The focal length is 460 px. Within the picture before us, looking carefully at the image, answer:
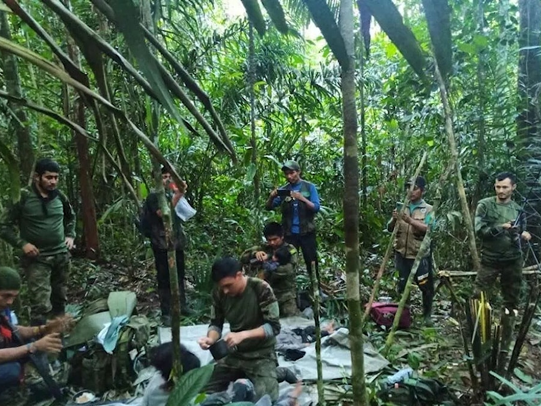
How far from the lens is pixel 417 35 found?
367 cm

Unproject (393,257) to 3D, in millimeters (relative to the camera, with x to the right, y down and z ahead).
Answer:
(1710, 755, 6464)

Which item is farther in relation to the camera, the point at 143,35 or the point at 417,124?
the point at 417,124

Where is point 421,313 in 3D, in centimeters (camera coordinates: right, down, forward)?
(150, 109, 460)

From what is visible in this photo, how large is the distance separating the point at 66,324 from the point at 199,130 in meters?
3.72

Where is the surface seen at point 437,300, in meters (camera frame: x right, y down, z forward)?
(1.82, 1.06, 5.07)

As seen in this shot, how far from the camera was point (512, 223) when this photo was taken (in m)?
3.84

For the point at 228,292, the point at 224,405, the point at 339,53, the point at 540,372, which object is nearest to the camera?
the point at 339,53

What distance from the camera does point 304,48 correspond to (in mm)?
6227

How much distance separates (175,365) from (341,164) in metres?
5.80

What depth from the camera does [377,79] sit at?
21.8 feet

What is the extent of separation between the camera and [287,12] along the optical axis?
1648 millimetres

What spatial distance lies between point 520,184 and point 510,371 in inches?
100

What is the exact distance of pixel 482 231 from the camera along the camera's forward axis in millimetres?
3943

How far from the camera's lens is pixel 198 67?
17.7ft

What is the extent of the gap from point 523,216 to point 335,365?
6.94ft

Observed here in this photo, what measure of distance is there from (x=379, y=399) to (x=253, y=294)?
0.98m

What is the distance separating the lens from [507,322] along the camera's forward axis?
2.66m

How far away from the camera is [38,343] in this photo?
2.56 m

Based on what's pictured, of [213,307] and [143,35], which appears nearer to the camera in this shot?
[143,35]

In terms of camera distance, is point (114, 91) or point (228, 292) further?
point (114, 91)

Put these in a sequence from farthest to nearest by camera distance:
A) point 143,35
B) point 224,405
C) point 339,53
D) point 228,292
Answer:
point 228,292 → point 224,405 → point 339,53 → point 143,35

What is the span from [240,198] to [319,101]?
1963mm
